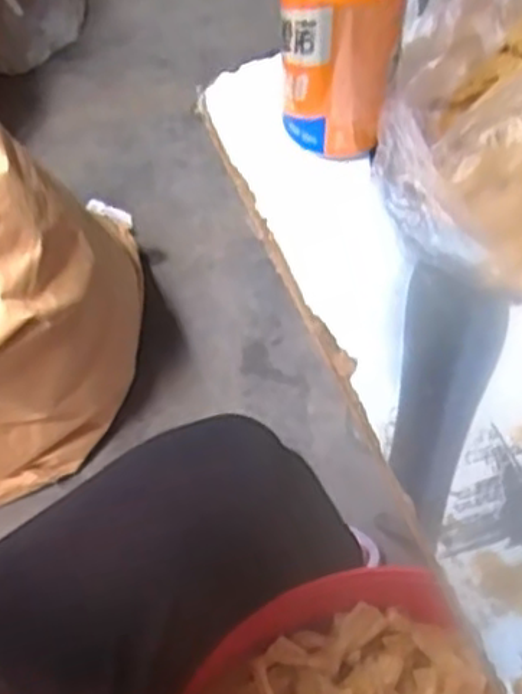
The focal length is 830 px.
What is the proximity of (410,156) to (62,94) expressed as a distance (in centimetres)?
111.8

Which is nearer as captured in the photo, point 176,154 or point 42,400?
point 42,400

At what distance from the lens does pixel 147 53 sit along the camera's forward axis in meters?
1.460

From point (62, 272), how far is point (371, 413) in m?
0.459

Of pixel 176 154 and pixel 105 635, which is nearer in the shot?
pixel 105 635

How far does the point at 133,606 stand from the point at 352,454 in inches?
21.75

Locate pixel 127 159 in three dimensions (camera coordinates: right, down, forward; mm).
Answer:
(-194, -265, 1304)

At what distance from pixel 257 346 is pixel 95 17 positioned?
756 millimetres

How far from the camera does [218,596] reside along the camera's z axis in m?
0.463

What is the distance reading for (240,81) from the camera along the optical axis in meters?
0.588

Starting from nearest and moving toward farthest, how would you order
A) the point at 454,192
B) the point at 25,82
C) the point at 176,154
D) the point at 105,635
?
the point at 105,635 → the point at 454,192 → the point at 176,154 → the point at 25,82

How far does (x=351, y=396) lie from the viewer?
42.6 cm

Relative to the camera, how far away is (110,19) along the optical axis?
154.4cm

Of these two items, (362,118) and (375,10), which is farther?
(362,118)

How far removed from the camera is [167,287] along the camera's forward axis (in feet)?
3.824

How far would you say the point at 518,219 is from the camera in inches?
18.20

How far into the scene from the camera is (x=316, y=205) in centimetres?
67.3

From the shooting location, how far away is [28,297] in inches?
30.21

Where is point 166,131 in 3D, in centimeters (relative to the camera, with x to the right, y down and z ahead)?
(-13.9, -31.0, 133.2)

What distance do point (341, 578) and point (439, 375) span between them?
0.529ft

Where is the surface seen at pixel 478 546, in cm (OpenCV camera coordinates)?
(10.2, 9.3, 37.5)

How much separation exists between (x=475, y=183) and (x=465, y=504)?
192 millimetres

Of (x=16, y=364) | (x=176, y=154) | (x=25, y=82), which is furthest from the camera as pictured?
(x=25, y=82)
